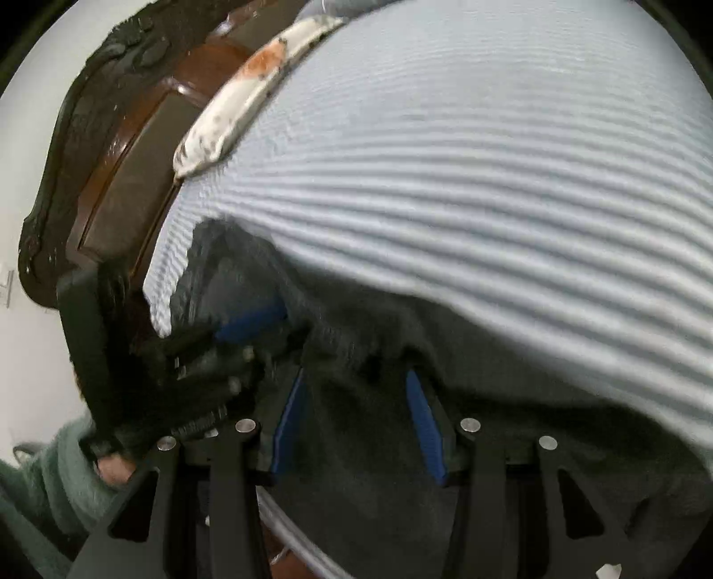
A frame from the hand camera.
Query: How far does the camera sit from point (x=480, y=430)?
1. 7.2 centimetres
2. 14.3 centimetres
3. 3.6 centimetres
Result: 1
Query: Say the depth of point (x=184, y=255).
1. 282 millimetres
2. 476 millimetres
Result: 2
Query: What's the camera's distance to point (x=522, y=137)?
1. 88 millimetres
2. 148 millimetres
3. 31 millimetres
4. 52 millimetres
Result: 2
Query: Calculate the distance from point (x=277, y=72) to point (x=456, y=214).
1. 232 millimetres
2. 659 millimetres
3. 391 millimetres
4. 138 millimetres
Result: 2
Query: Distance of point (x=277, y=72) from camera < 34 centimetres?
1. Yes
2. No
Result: 2
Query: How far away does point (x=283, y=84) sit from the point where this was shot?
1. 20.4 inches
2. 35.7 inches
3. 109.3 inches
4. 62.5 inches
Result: 1
